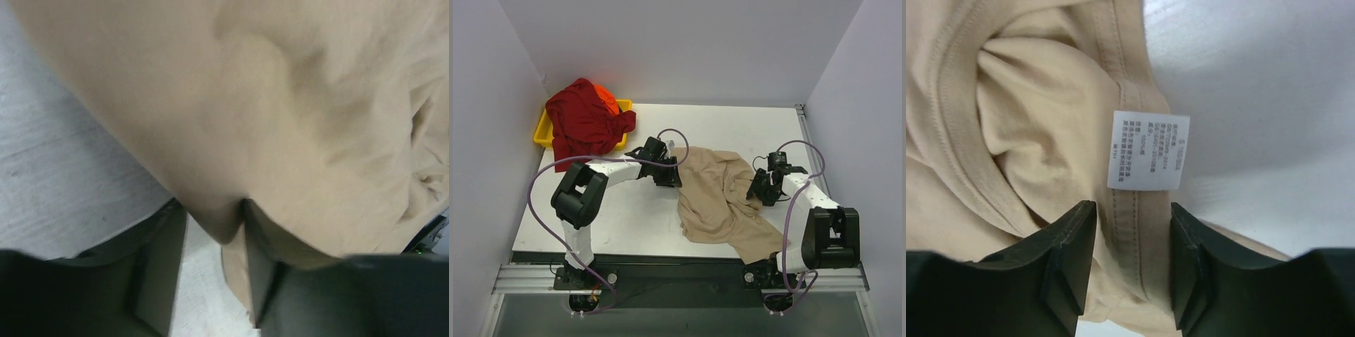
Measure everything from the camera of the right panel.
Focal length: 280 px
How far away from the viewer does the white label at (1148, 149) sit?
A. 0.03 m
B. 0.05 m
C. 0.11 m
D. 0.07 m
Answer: C. 0.11 m
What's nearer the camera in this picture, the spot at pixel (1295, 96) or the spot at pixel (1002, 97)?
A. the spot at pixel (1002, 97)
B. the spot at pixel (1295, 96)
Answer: B. the spot at pixel (1295, 96)
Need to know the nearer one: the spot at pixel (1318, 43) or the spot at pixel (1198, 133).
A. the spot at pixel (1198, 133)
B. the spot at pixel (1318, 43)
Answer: B. the spot at pixel (1318, 43)
